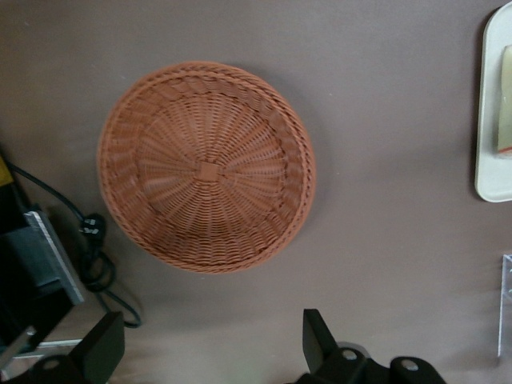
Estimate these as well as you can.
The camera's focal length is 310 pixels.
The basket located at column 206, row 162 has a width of 28.9 cm.
